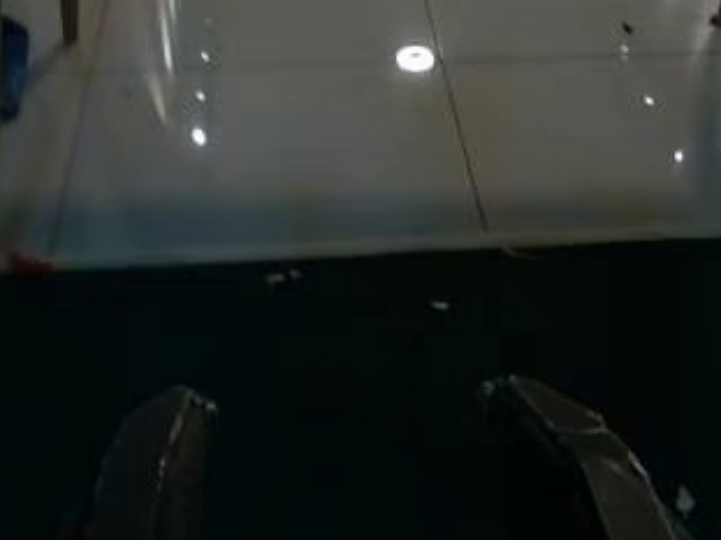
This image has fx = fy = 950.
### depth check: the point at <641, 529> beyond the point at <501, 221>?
no

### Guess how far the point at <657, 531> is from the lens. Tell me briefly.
The depth of the point at <657, 531> is 8 cm.

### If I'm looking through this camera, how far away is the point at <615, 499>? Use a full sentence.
The camera's distance to the point at <615, 499> comes out to 8 cm.

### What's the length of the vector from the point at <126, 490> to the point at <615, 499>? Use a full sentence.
As the crow flies, the point at <126, 490> to the point at <615, 499> is 4 cm.

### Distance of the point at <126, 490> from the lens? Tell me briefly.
The scene depth at the point at <126, 490> is 8 cm.

